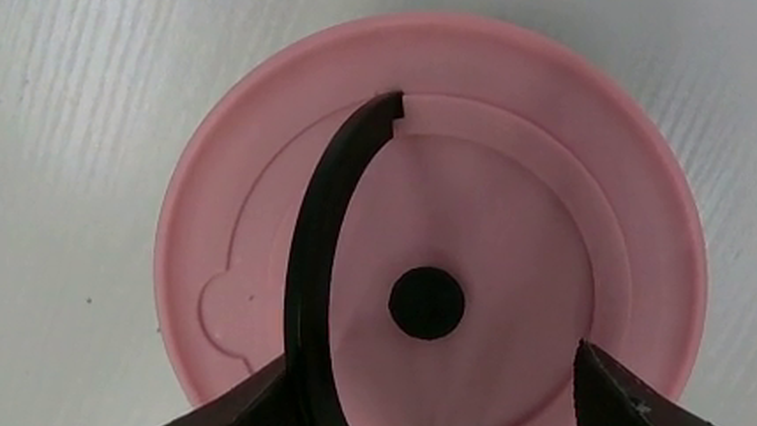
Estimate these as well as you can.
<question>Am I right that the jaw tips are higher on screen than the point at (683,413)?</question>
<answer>Yes.</answer>
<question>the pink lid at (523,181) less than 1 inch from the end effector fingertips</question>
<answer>No.</answer>
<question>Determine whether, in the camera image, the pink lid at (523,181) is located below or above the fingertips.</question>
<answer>Above.</answer>
